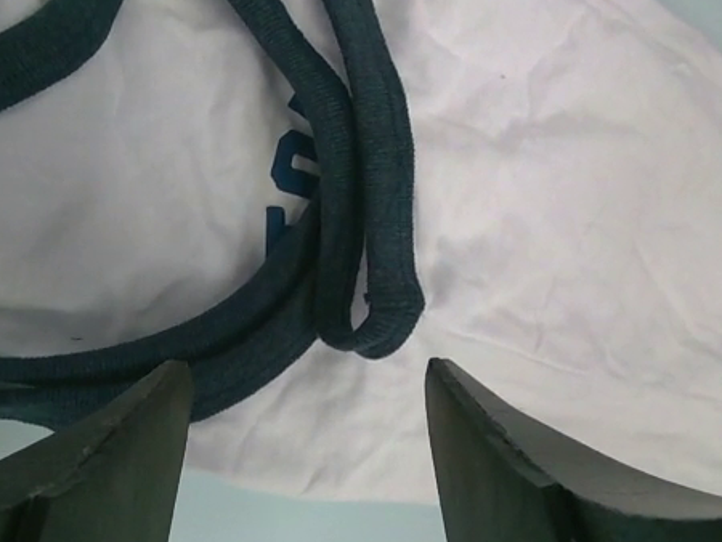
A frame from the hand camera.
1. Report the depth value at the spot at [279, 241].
20.3 cm
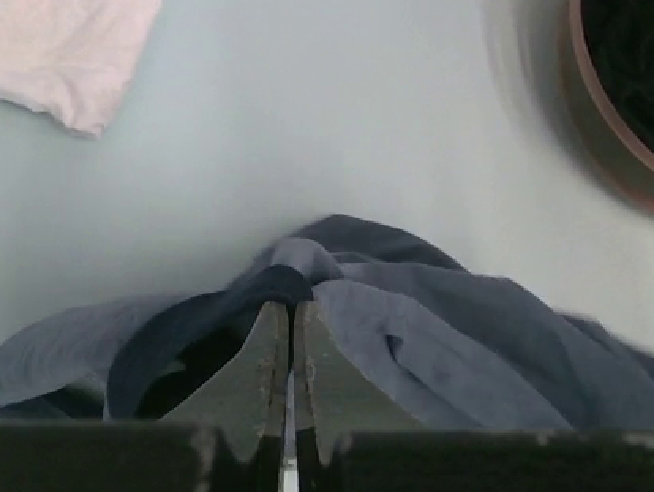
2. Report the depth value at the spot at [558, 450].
3.4 cm
